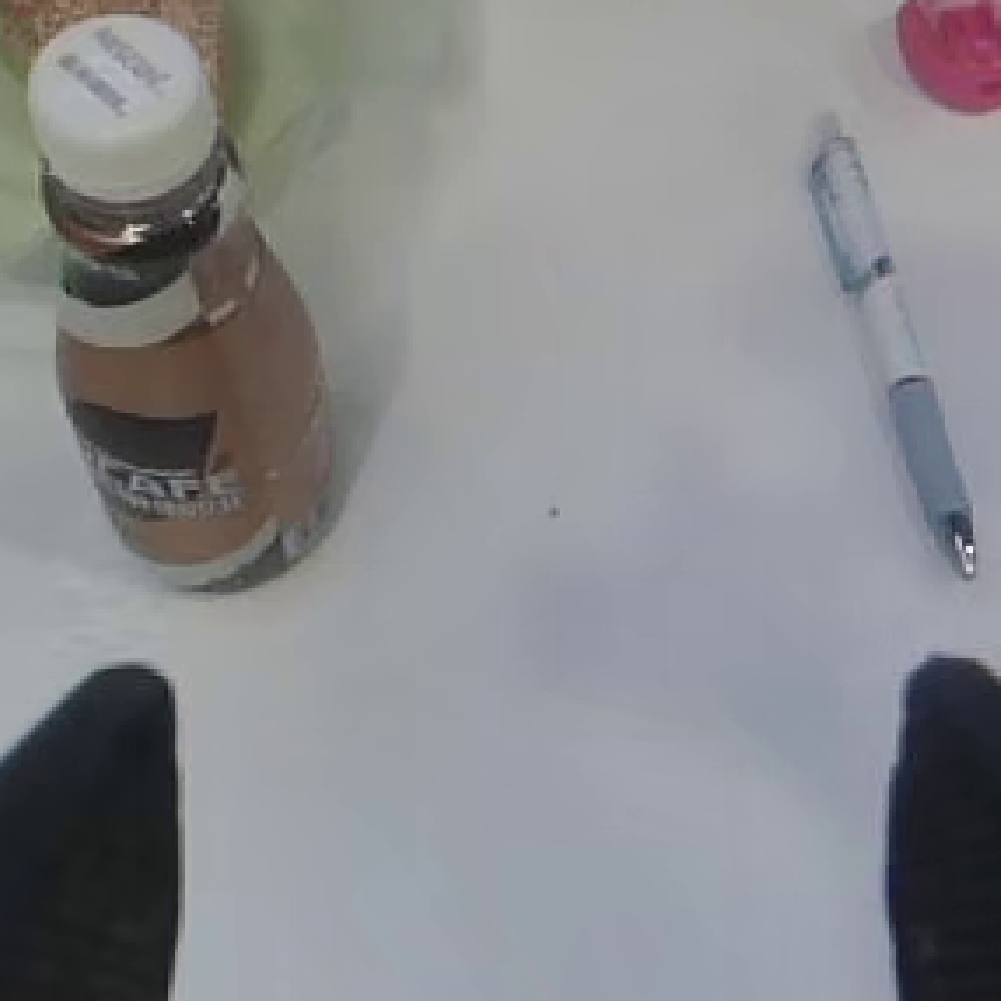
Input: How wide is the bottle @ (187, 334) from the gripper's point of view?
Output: The bottle @ (187, 334): about 1.8in.
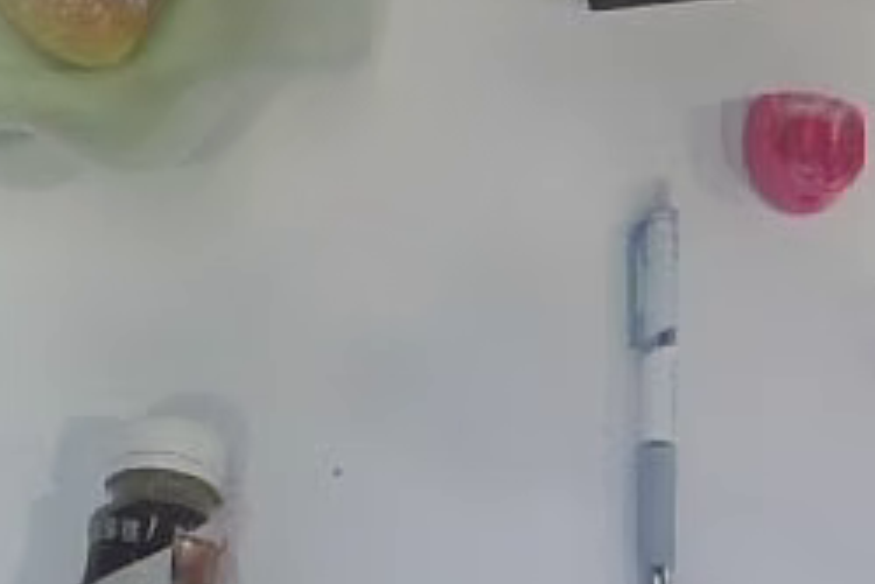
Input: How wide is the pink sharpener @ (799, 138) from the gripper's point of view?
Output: The pink sharpener @ (799, 138): about 1.5in.
